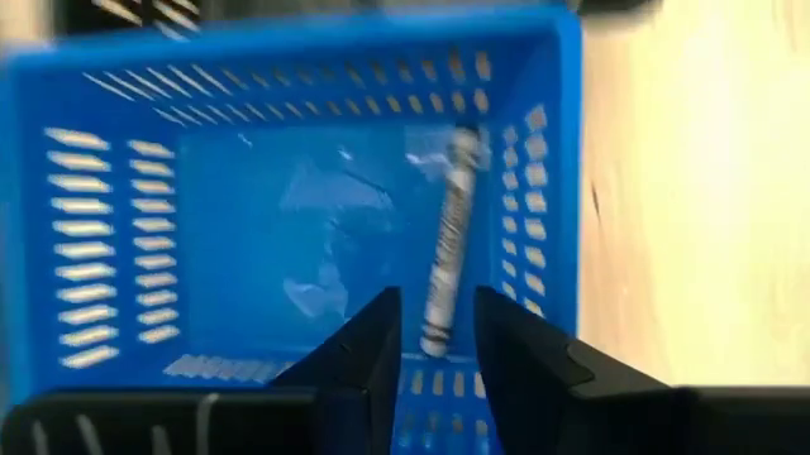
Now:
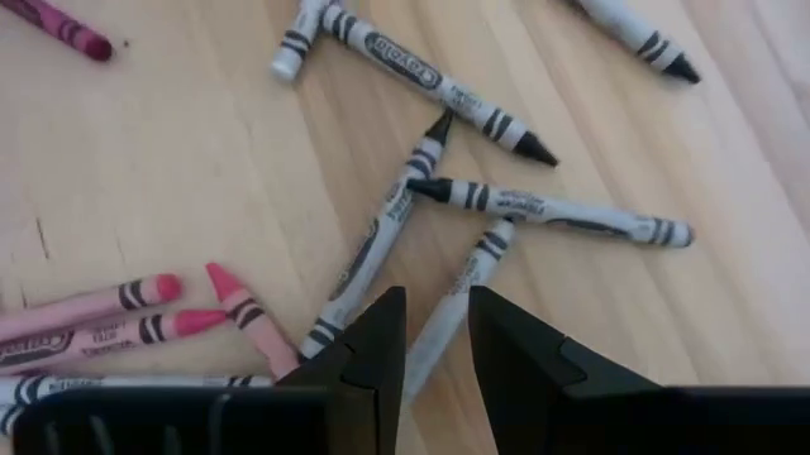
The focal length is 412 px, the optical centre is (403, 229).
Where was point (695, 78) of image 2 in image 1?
out of view
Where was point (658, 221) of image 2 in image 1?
out of view
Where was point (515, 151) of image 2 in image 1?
out of view
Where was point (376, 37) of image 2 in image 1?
out of view
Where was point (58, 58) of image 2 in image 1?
out of view
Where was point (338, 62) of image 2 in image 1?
out of view
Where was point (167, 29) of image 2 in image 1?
out of view
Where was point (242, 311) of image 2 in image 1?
out of view
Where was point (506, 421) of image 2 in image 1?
on the gripper
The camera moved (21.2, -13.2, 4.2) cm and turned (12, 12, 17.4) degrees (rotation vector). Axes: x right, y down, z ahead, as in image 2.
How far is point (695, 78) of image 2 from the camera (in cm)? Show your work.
Match in image 1: out of view, so can't triangulate
Depth by eye ≈ 13.9 cm
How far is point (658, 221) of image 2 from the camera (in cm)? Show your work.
Match in image 1: out of view, so can't triangulate
Depth by eye ≈ 13.1 cm
